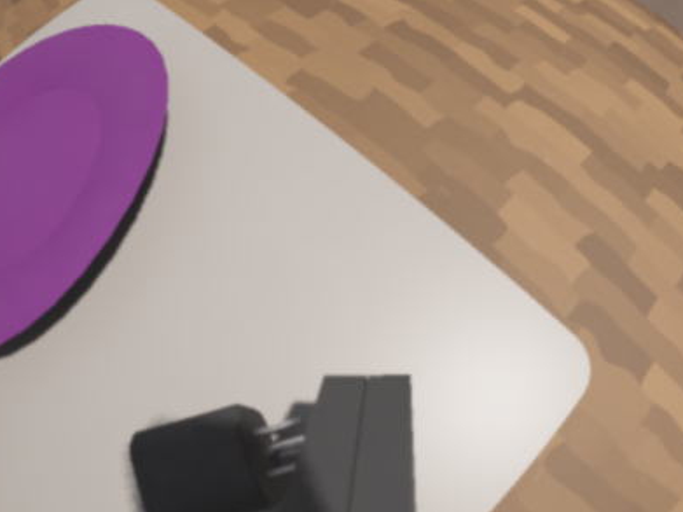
<question>Need depth of pixel <413, 325> from the camera. Measure in m.</question>
<answer>It's 0.158 metres away.</answer>
<question>Can you tell me which is farther away, the charger at <210, 467> or the plate at <27, 184>?</question>
<answer>I think the plate.</answer>
<question>Pixel <552, 96> and pixel <161, 6>: which is further from the camera?</question>
<answer>The farther one is pixel <161, 6>.</answer>
